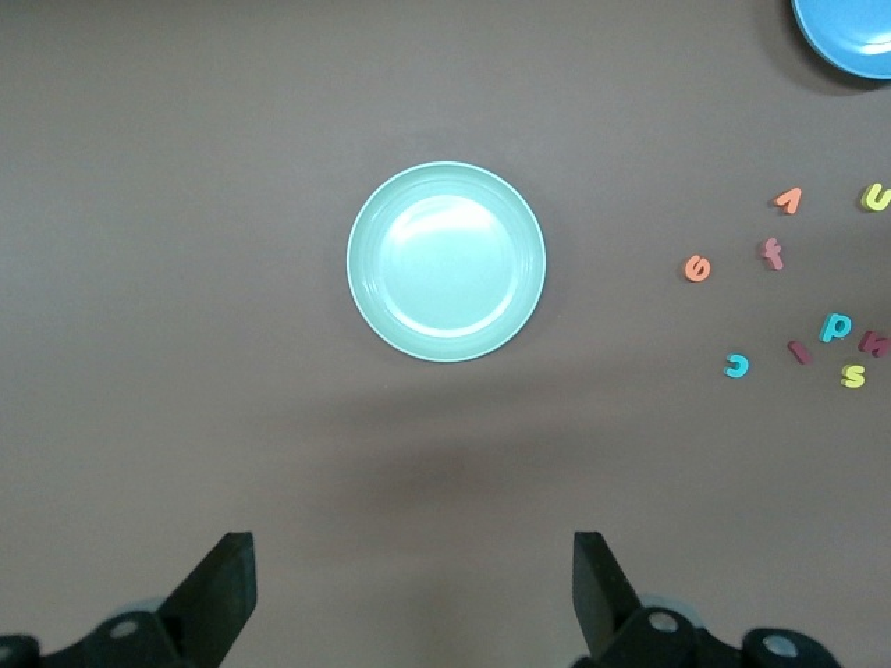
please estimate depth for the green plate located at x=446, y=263 553 mm
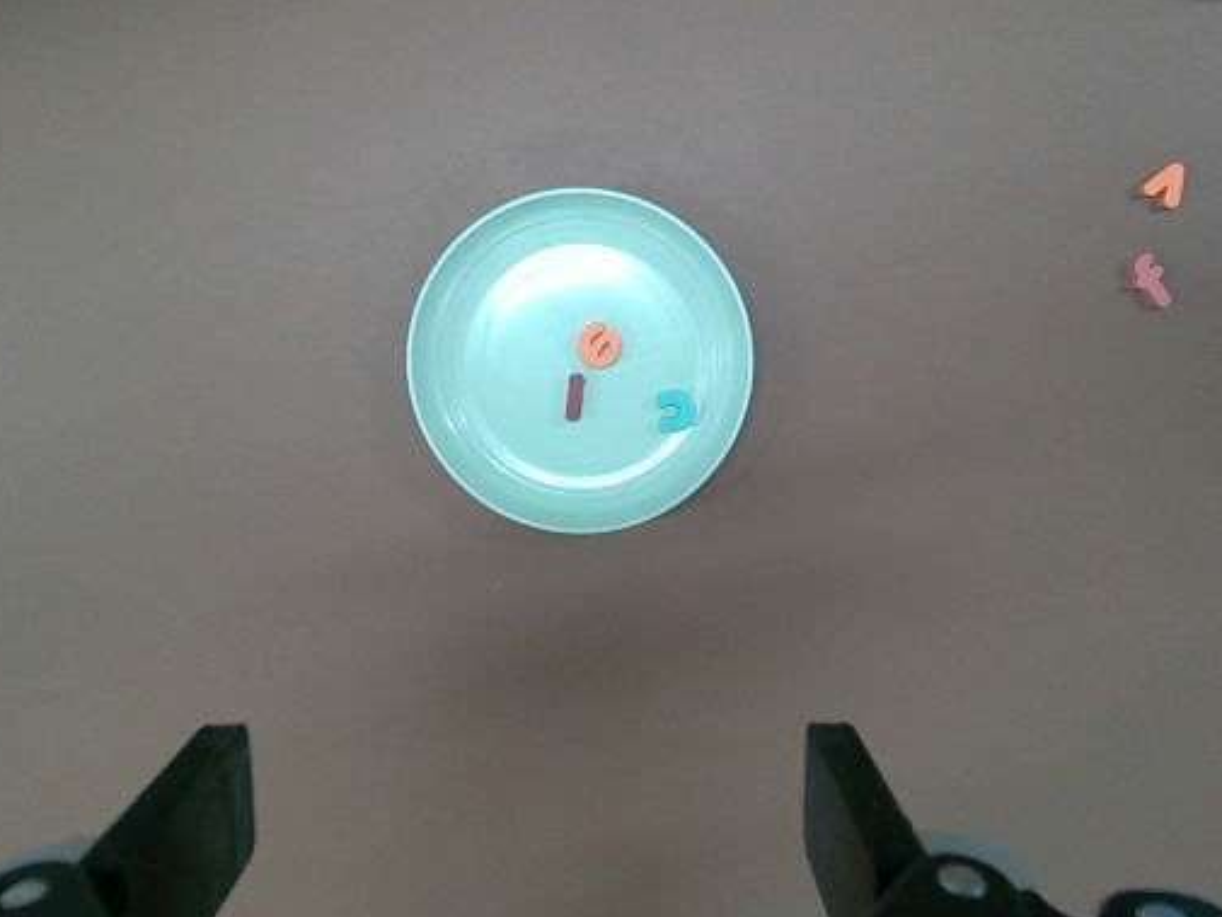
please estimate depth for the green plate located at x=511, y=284 549 mm
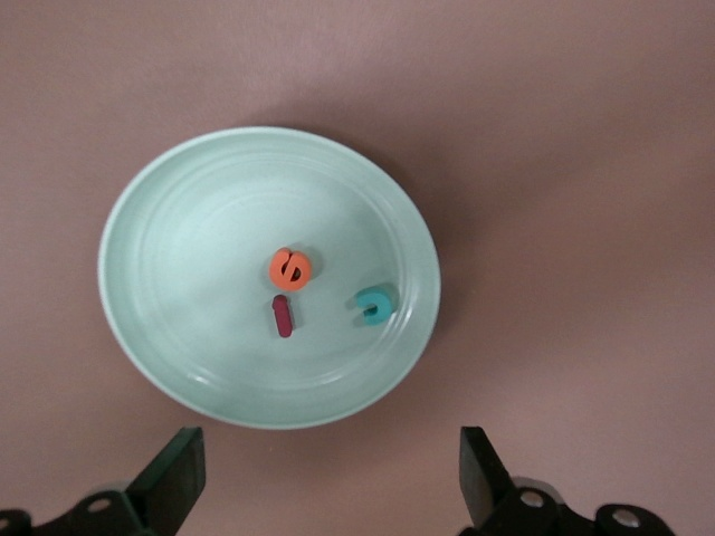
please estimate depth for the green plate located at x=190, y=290 270 mm
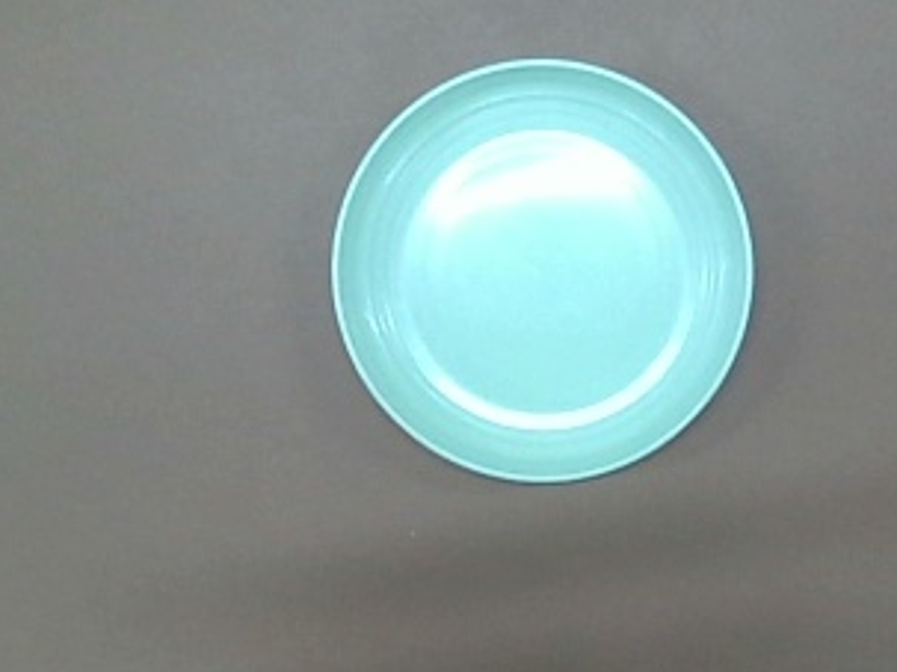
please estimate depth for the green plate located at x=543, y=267 556 mm
